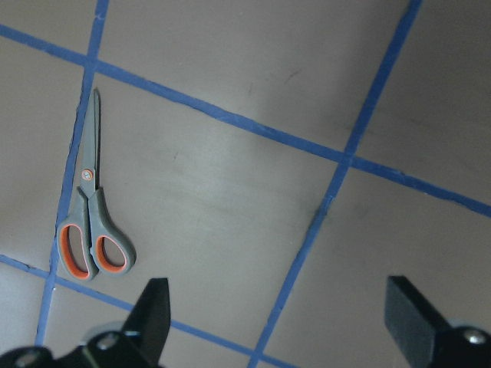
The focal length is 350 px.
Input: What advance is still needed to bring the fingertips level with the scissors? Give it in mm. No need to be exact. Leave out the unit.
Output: 200
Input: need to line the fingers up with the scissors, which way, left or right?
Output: left
